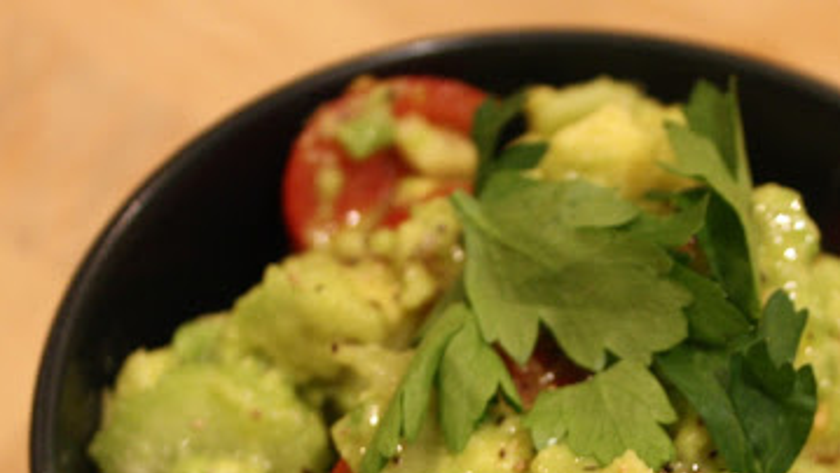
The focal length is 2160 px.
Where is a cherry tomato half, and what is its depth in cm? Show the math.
Position in the image: (373, 169)
Opposite edges: (286, 223), (459, 80)
Apparent size = √((459 - 286)² + (223 - 80)²) = 224 px
Actual size ≈ 2.9 cm
Depth = focal length × actual size / apparent size = 2160 × 2.9 / 224 = 28.0 cm
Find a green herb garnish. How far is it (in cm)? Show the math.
Position in the image: (611, 307)
Opposite edges: (438, 307), (803, 312)
Apparent size = √((803 - 438)² + (312 - 307)²) = 365 px
Actual size ≈ 3.9 cm
Depth = focal length × actual size / apparent size = 2160 × 3.9 / 365 = 23.1 cm
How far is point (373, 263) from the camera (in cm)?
25.4
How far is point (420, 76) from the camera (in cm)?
28.1
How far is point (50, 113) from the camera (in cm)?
35.7
